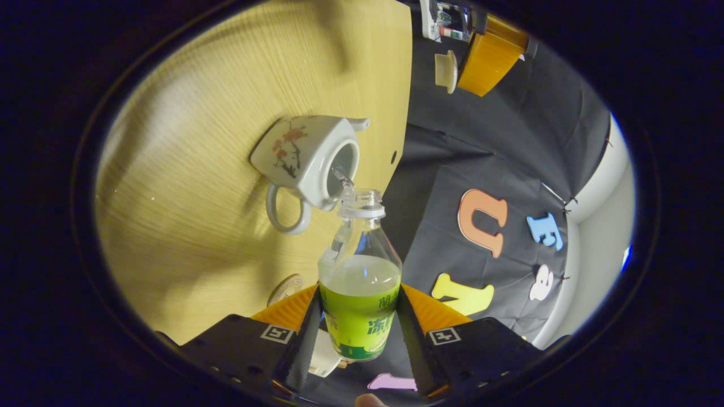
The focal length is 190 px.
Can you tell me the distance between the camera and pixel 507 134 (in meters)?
0.59

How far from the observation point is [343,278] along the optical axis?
0.11 m

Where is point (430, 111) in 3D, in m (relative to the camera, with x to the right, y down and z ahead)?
(0.331, -0.539, 0.726)

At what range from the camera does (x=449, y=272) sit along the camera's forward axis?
60.4 centimetres

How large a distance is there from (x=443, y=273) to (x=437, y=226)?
0.698 ft

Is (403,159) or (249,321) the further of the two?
(403,159)

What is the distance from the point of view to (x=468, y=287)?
1.879 ft

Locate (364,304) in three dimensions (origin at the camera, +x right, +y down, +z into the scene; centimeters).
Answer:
(0.1, 7.1, 10.2)

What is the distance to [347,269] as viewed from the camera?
0.361 ft

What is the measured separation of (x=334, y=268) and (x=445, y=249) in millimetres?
649

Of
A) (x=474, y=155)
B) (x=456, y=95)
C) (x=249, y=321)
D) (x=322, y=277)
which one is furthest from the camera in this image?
(x=474, y=155)

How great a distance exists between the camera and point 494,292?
1.813 feet

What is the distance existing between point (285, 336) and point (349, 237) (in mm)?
80

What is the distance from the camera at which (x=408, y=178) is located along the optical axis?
780mm

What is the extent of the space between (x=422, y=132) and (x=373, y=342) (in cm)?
110.0

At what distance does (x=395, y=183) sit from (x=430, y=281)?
47.6 cm

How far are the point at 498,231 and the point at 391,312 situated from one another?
2.825 feet

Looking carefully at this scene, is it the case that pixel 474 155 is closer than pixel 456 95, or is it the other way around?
pixel 456 95

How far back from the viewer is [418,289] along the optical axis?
0.58 metres

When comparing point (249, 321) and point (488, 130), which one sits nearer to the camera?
point (249, 321)

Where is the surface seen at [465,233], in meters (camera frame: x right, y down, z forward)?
(0.440, 0.121, 0.677)

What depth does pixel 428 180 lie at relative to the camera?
78.1cm

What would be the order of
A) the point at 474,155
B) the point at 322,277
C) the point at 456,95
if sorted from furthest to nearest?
the point at 474,155 → the point at 456,95 → the point at 322,277
